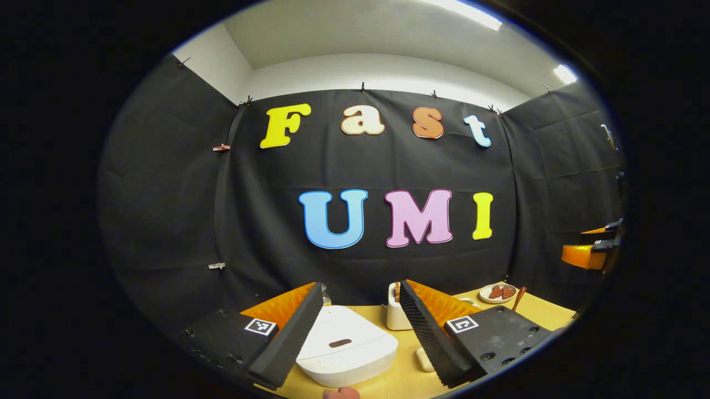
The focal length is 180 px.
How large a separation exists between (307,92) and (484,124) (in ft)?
3.82

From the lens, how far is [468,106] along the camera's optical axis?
2.828 ft

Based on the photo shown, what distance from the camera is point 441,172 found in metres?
0.83

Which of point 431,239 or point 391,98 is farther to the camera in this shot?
point 391,98

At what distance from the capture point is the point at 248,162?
0.82 metres

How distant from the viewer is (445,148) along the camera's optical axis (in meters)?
0.84

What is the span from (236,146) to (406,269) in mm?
1213

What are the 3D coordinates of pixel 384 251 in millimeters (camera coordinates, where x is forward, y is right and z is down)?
(810, 138, 266)

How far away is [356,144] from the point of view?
86.4cm

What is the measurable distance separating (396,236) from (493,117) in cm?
116.9

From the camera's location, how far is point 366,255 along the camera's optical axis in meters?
0.81

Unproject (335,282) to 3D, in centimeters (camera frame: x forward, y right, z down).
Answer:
(78.4, -9.7, 44.5)

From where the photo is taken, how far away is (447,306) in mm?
86

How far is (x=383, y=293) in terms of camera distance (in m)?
0.79

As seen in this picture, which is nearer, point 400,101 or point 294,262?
point 294,262

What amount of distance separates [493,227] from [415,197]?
1.675ft
